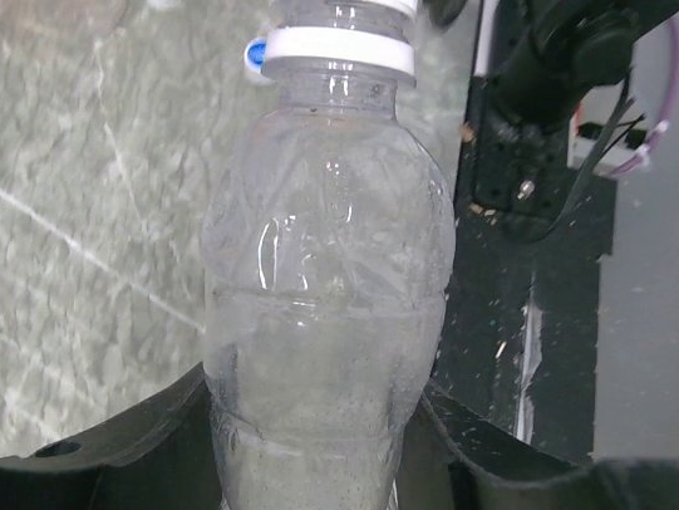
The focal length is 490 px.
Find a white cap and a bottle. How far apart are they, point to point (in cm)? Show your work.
White cap: pixel (305, 43), depth: about 9.0 cm
Bottle: pixel (328, 239), depth: about 8.4 cm
Offset in the image plane: about 3.7 cm
Depth offset = 9.0 - 8.4 = 0.6 cm
Total distance = sqrt(offset in the image plane^2 + depth offset^2) = sqrt(3.7^2 + 0.6^2) = 3.7 cm
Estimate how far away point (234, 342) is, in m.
0.089
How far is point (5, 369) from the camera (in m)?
0.311
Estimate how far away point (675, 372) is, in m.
0.350
